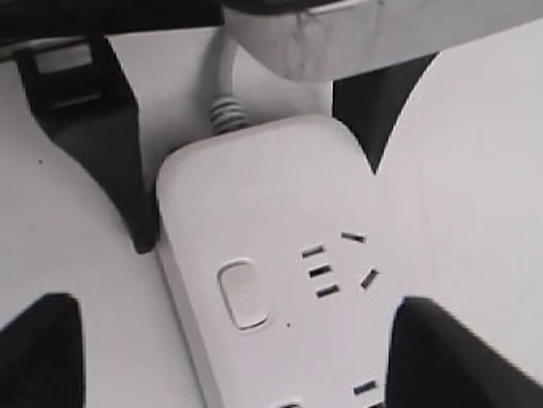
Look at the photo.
Question: How far does the camera sit from the spot at pixel (121,206) (millimetres)? Digits only.
Answer: 222

Question: Find the power strip and give the pixel.
Answer: (260,207)

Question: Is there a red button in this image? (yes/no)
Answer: No.

Question: the spot at pixel (413,309) vs the spot at pixel (161,109), which is further away
Answer: spot at pixel (161,109)

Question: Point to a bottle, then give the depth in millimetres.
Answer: Not visible.

